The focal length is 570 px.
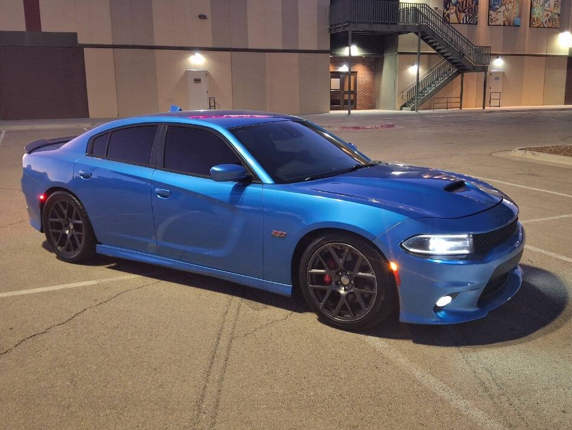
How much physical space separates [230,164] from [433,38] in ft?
111

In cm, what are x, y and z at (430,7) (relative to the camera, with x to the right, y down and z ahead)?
(940, -1347, 3687)

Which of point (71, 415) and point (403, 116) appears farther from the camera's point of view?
point (403, 116)

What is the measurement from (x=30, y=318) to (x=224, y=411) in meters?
2.17

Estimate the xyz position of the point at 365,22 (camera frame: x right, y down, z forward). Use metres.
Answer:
(4.56, -11.05, 32.77)

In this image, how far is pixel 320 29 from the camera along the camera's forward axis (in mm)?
33663

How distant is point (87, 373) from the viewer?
358 centimetres

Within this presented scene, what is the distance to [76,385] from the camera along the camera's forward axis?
11.2ft

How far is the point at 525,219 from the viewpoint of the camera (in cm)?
743

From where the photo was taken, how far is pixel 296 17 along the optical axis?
32.8 meters

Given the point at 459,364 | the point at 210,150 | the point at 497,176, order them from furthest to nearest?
the point at 497,176
the point at 210,150
the point at 459,364

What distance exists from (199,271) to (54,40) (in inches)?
1098

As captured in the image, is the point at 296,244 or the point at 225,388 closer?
the point at 225,388

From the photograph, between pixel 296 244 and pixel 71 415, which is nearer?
pixel 71 415

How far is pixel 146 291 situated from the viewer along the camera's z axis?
504 centimetres

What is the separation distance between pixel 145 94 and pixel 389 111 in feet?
49.5

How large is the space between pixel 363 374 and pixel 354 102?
36409 mm

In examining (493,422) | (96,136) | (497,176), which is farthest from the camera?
(497,176)

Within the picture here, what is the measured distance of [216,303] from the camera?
4.73m

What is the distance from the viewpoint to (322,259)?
4.13m

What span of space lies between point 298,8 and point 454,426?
32469 millimetres

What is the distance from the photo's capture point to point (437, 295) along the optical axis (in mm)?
3769

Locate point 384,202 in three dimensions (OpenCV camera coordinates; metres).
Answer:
(0.69, -0.09, 4.00)
